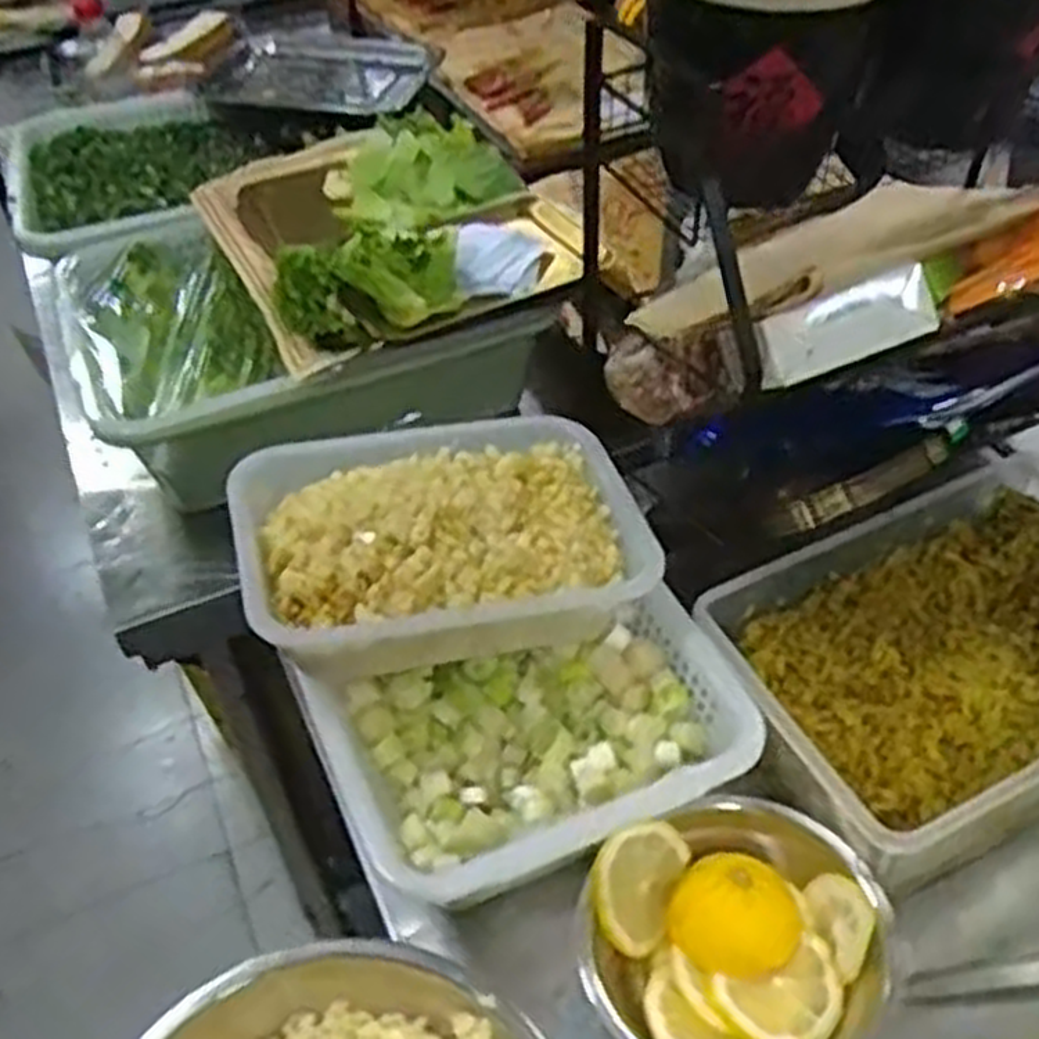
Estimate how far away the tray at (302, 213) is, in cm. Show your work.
Endpoints: (250, 295), (534, 197)
Actual span ≈ 25.7 cm
Apparent span = sqrt((534 - 250)^2 + (295 - 197)^2) = 300 px
Focal length ≈ 1080 px
Distance = focal length * actual span / apparent span = 1080 * 25.7 / 300 = 92.5 cm
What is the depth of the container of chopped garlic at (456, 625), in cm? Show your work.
Endpoints: (238, 582), (641, 513)
Actual span ≈ 26.4 cm
Apparent span = sqrt((641 - 238)^2 + (582 - 513)^2) = 409 px
Distance = focal length * actual span / apparent span = 1080 * 26.4 / 409 = 69.7 cm
